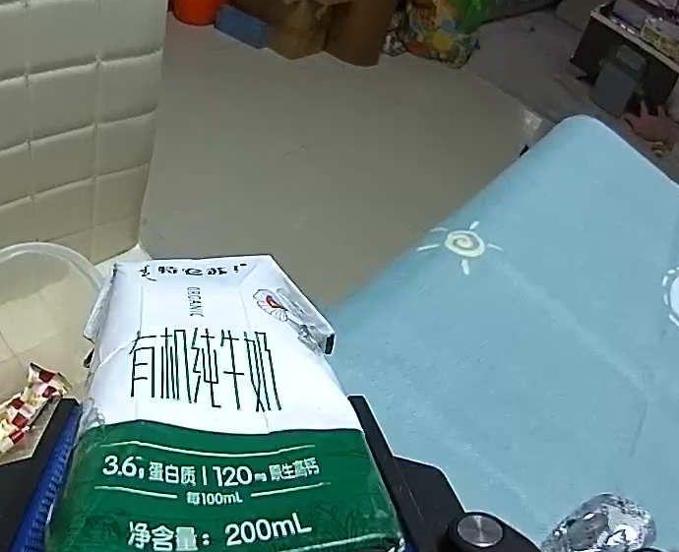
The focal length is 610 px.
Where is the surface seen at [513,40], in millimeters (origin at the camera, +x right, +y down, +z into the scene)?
(1008, -1272, 3104)

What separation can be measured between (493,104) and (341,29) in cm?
69.1

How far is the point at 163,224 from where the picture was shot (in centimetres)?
135.5

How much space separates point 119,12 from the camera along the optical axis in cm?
43.5

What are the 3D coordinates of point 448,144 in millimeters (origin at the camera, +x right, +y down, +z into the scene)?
(378, -440, 2013)

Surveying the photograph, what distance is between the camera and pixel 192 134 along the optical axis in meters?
1.630

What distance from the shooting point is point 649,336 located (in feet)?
1.059

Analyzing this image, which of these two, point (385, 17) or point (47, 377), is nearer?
point (47, 377)

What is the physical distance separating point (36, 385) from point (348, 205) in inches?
47.42

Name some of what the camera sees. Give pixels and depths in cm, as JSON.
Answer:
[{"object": "white-and-green milk carton", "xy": [204, 389], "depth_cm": 9.7}, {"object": "foil ball", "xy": [602, 526], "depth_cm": 19.7}]

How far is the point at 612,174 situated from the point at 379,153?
1.406 meters

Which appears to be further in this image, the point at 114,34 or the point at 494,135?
the point at 494,135

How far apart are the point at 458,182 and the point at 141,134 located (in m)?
1.440

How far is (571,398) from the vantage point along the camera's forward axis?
269 mm

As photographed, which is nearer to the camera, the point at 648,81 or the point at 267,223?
the point at 267,223

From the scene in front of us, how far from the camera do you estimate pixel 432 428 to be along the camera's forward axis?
0.765 feet

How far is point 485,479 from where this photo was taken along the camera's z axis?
0.734 ft

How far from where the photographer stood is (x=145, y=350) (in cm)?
10.2
